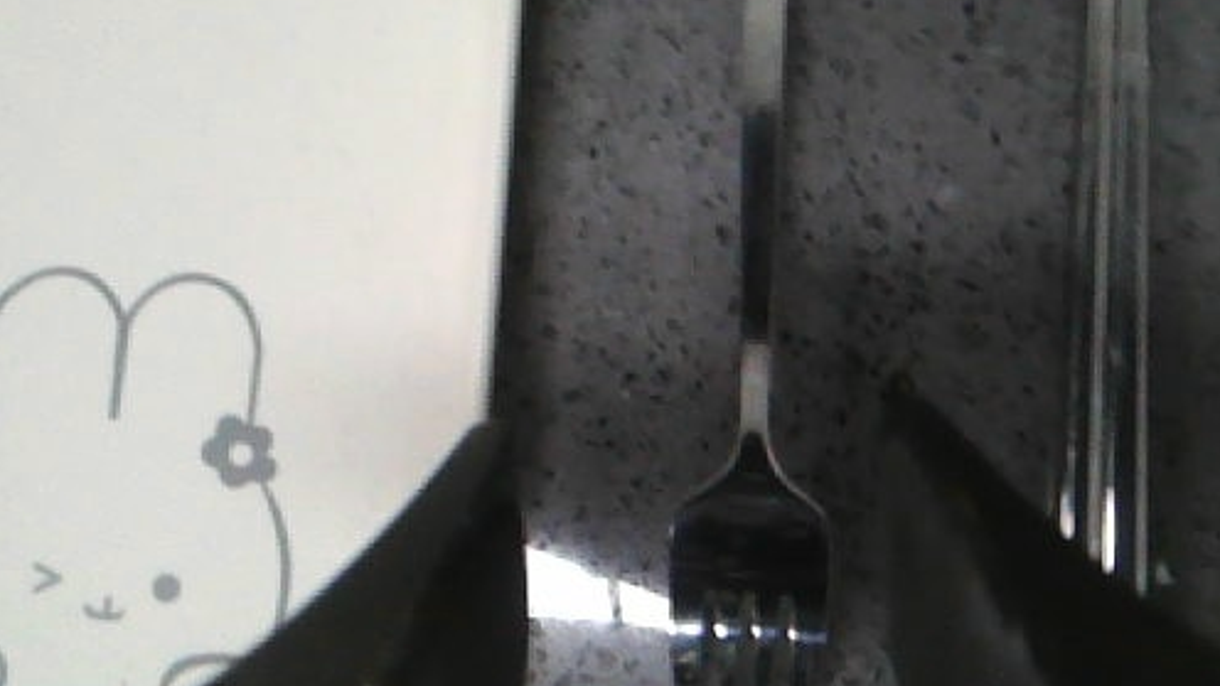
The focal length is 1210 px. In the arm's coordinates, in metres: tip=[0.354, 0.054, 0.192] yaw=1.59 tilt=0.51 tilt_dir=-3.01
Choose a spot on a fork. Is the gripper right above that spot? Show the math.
Fork: pixel (751, 539)
Where the gripper would land: (737, 443)
Gap right in the picture ≈ 0.002 m
Gap up in the picture ≈ -0.013 m
Picture right, in the arm's axes = (cos(yaw), sin(yaw)) = (cos(1.59), sin(1.59)) = (-0.019, 1.000)
Picture up, in the arm's axes = (-sin(yaw), cos(yaw)) = (-1.000, -0.019)
Move = gap right × picture right + gap up × picture up = 0.002 × (-0.019, 1.000) + (-0.013) × (-1.000, -0.019) = (0.013, 0.002) m
Target = tip + move = (0.354, 0.054) + (0.013, 0.002) = (0.367, 0.056) m
Distance to move = √(0.013² + 0.002²) = 0.013 m
Lined up (within 0.02 m)? 0.013 < 0.02, so yes
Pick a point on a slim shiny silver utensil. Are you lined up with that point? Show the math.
Slim shiny silver utensil: pixel (1100, 510)
Where the gripper would land: (737, 443)
Gap right in the picture ≈ 0.056 m
Gap up in the picture ≈ -0.011 m
Picture right, in the arm's axes = (cos(yaw), sin(yaw)) = (cos(1.59), sin(1.59)) = (-0.019, 1.000)
Picture up, in the arm's axes = (-sin(yaw), cos(yaw)) = (-1.000, -0.019)
Move = gap right × picture right + gap up × picture up = 0.056 × (-0.019, 1.000) + (-0.011) × (-1.000, -0.019) = (0.010, 0.056) m
Target = tip + move = (0.354, 0.054) + (0.010, 0.056) = (0.364, 0.110) m
Distance to move = √(0.010² + 0.056²) = 0.057 m
Lined up (within 0.02 m)? 0.057 ≥ 0.02, so no
